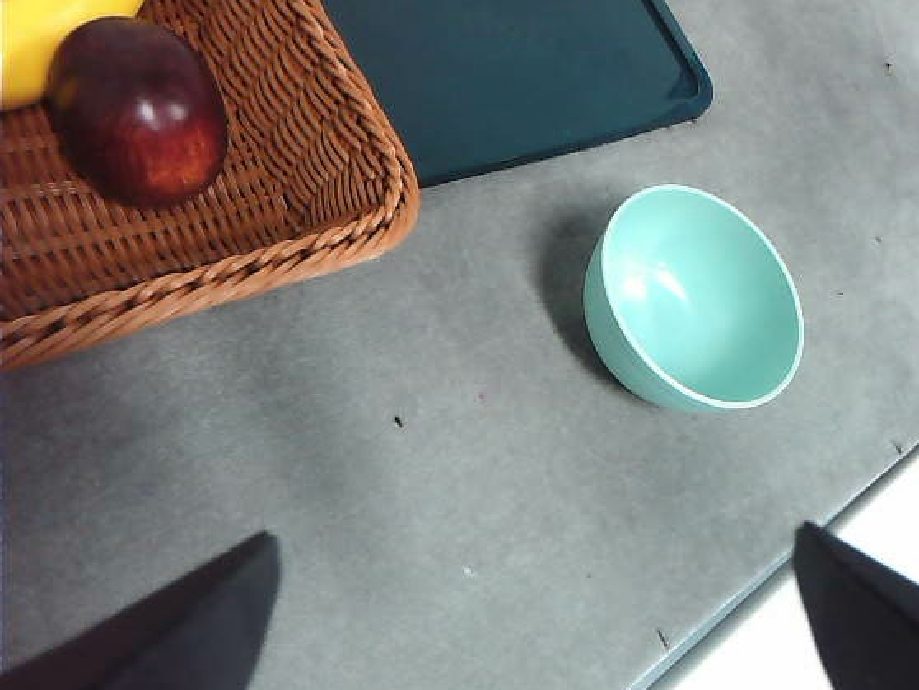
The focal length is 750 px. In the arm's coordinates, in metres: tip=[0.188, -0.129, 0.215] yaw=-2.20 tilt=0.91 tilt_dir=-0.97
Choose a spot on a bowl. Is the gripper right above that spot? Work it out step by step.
Bowl: at (700, 298)
Going straight down, the gripper lands at: (339, 670)
Gap right in the picture ≈ 0.176 m
Gap up in the picture ≈ 0.200 m
Picture right, in the arm's axes = (cos(yaw), sin(yaw)) = (cos(-2.20), sin(-2.20)) = (-0.589, -0.808)
Picture up, in the arm's axes = (-sin(yaw), cos(yaw)) = (0.808, -0.589)
Move = gap right * picture right + gap up * picture up = 0.176 * (-0.589, -0.808) + 0.200 * (0.808, -0.589) = (0.058, -0.260) m
Goal = tip + move = (0.188, -0.129) + (0.058, -0.260) = (0.246, -0.389) m
Distance to move = sqrt(0.058^2 + (-0.260)^2) = 0.266 m
Lined up (within 0.02 m)? 0.266 >= 0.02, so no
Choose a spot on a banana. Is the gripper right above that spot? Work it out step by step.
Banana: at (58, 12)
Going straight down, the gripper lands at: (339, 670)
Gap right in the picture ≈ -0.140 m
Gap up in the picture ≈ 0.214 m
Picture right, in the arm's axes = (cos(yaw), sin(yaw)) = (cos(-2.20), sin(-2.20)) = (-0.589, -0.808)
Picture up, in the arm's axes = (-sin(yaw), cos(yaw)) = (0.808, -0.589)
Move = gap right * picture right + gap up * picture up = -0.140 * (-0.589, -0.808) + 0.214 * (0.808, -0.589) = (0.255, -0.013) m
Goal = tip + move = (0.188, -0.129) + (0.255, -0.013) = (0.443, -0.142) m
Distance to move = sqrt(0.255^2 + (-0.013)^2) = 0.255 m
Lined up (within 0.02 m)? 0.255 >= 0.02, so no
